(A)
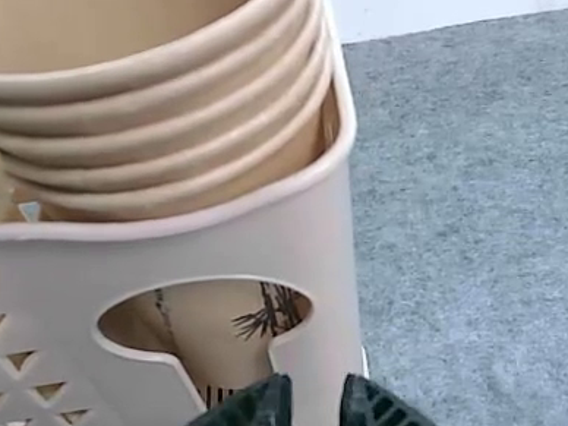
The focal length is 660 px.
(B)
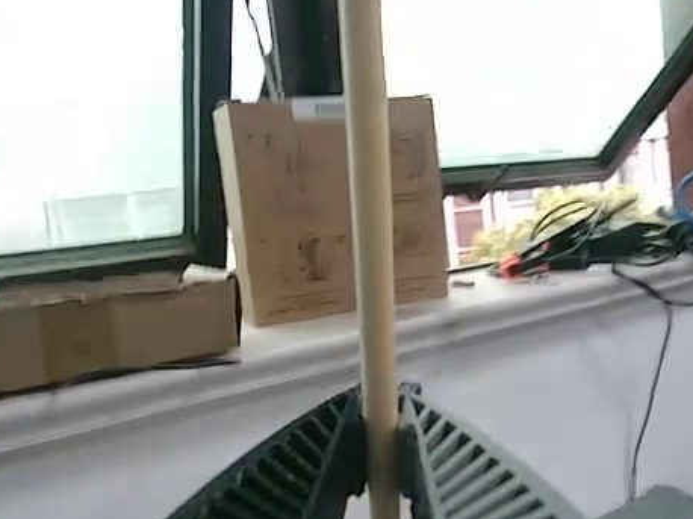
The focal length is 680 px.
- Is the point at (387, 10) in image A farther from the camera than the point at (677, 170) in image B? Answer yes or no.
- No.
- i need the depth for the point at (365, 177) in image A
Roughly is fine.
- 0.37 m.
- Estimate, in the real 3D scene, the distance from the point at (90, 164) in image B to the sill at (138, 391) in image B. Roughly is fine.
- 0.45 m.
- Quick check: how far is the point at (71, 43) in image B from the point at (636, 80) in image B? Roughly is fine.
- 1.07 m.
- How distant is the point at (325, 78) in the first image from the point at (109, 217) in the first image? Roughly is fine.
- 0.05 m.
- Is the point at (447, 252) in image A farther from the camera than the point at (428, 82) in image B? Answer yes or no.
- No.
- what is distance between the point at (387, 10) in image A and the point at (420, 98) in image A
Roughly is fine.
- 0.09 m.
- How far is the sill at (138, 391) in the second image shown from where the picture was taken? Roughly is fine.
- 0.44 m.
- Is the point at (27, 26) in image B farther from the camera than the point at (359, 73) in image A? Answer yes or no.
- Yes.
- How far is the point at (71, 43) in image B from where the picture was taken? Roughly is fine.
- 0.78 m.
